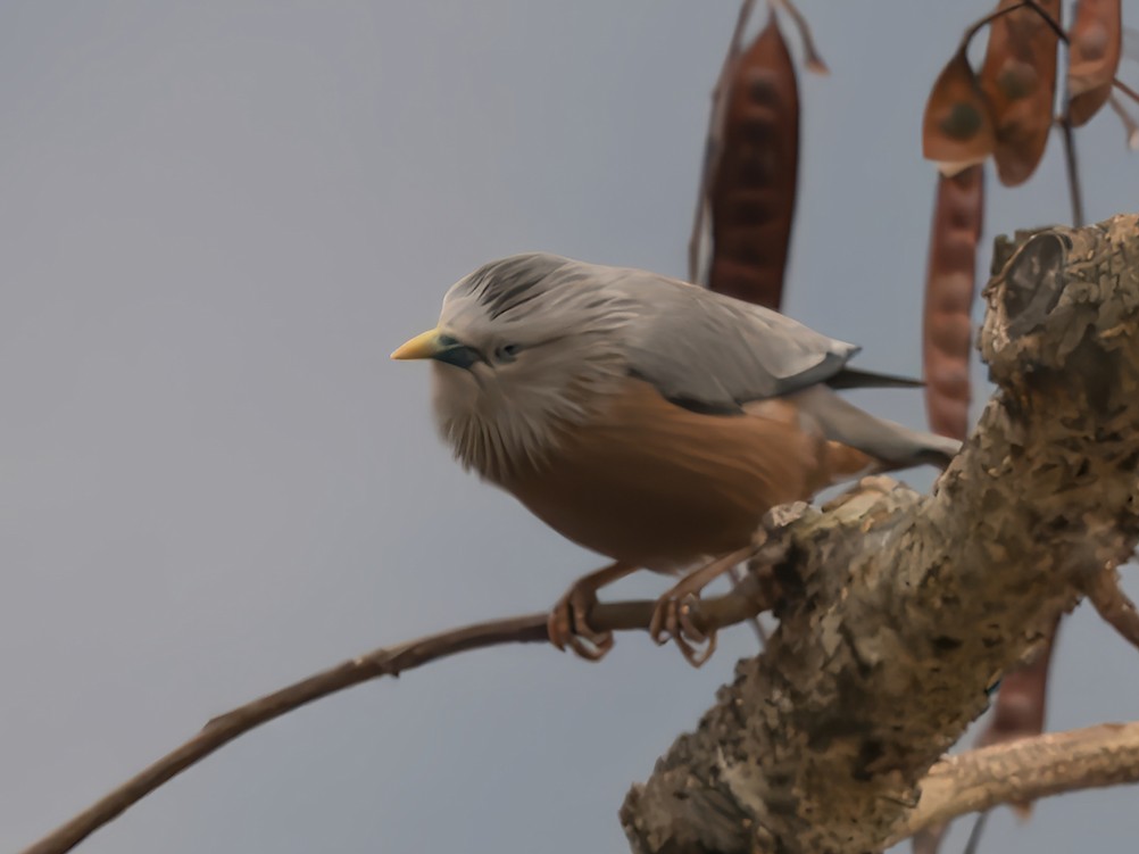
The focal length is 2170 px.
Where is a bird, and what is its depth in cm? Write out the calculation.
Location: (646, 420)
Edge pixels: (391, 355), (944, 465)
Span in the image = √((944 − 391)² + (465 − 355)²) = 564 px
Actual span ≈ 15.8 cm
Depth = focal length × actual span / span in the image = 2170 × 15.8 / 564 = 60.8 cm
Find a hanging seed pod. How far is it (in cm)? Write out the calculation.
Location: (756, 175)
Edge pixels: (748, 300), (770, 16)
Span in the image = √((770 − 748)² + (300 − 16)²) = 285 px
Actual span ≈ 9.2 cm
Depth = focal length × actual span / span in the image = 2170 × 9.2 / 285 = 70.0 cm
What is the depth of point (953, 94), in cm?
68.8
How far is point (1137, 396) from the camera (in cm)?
48.0
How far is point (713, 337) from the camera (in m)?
0.626
